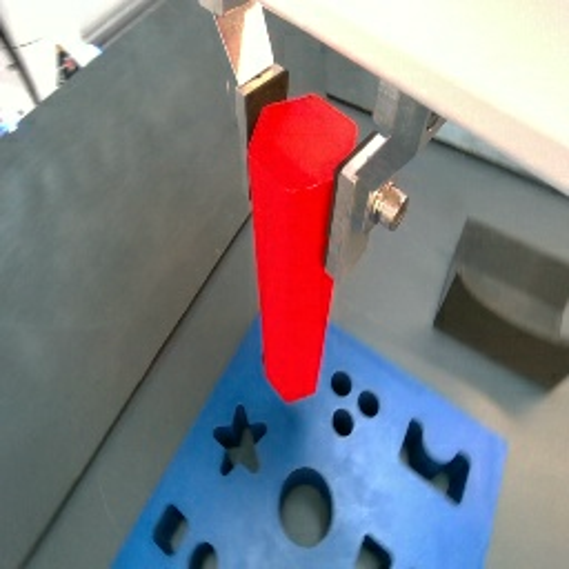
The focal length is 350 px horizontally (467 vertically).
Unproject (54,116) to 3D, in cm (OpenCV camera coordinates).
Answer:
(-20.3, -11.6, 31.4)

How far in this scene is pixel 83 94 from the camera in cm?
33.0

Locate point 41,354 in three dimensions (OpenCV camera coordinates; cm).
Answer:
(-21.3, 4.6, 31.0)

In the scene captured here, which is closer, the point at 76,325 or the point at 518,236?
the point at 76,325

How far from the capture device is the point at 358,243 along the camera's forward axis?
139 mm

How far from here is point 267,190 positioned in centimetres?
13.5

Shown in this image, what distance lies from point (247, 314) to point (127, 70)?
234 mm

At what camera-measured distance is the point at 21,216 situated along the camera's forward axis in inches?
11.75

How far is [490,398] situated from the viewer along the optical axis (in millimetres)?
350

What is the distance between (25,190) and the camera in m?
0.300

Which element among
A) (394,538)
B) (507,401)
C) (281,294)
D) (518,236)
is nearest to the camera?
(281,294)

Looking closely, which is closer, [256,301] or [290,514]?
[290,514]

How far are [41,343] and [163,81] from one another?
24.0 cm

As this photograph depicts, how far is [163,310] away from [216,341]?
0.065 m

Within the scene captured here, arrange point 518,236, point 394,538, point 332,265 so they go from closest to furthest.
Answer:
1. point 332,265
2. point 394,538
3. point 518,236

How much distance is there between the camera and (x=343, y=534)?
26.1 centimetres

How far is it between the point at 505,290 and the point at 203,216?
0.361 metres

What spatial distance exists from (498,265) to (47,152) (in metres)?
0.477

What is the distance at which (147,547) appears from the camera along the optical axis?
26.4 centimetres

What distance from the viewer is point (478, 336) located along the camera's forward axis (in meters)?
0.359

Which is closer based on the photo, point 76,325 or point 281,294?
point 281,294

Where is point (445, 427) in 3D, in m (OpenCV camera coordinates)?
(0.142, 0.089, 0.292)

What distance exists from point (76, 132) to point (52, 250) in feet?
0.284
